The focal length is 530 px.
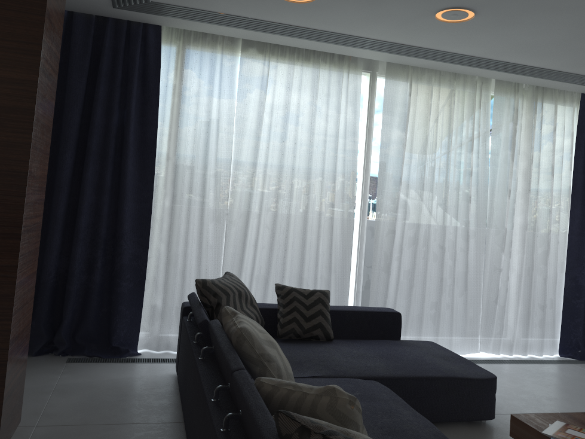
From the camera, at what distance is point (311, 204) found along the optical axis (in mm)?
4550

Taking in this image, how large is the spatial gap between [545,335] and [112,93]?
14.7 feet

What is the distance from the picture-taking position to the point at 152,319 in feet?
14.0

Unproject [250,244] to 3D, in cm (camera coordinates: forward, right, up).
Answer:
(442, -35, -21)

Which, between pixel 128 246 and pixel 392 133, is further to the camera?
pixel 392 133

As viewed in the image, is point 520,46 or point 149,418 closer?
point 149,418

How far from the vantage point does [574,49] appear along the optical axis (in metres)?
3.84

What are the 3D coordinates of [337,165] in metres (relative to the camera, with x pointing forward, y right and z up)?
(4.59, 0.40, 0.47)

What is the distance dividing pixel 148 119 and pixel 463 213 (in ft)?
9.49

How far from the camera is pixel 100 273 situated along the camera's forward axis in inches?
159

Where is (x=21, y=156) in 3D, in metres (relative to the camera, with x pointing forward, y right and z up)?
(2.36, -1.22, 0.28)

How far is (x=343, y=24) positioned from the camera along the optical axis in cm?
368

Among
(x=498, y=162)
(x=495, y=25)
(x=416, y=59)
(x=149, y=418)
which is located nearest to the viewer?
(x=149, y=418)

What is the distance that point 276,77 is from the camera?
438 centimetres

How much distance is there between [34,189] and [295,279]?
95.7 inches

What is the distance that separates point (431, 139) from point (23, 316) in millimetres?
3547

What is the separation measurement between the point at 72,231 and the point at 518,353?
4097mm

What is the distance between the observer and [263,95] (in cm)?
431

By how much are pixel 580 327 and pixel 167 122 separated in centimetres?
430

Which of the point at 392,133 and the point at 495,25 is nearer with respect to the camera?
the point at 495,25

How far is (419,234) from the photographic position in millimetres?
4743

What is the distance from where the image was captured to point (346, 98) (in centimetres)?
452

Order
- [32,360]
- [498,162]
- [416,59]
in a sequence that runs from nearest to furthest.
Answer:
1. [32,360]
2. [416,59]
3. [498,162]
